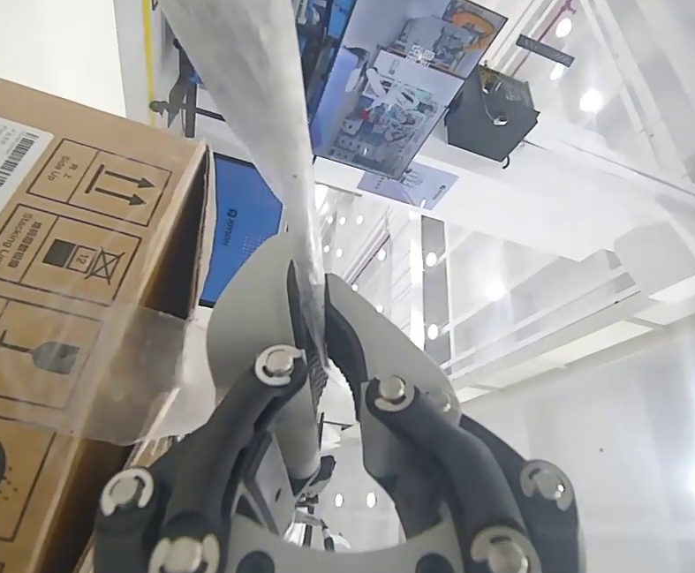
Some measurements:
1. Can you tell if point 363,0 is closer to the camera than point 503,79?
Yes
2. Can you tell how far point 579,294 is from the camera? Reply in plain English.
Close to 16 ft.
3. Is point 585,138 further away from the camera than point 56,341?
Yes
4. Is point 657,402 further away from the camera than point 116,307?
Yes
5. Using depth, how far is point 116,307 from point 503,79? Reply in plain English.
Close to 14 ft.
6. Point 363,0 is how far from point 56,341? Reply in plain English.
approx 9 ft
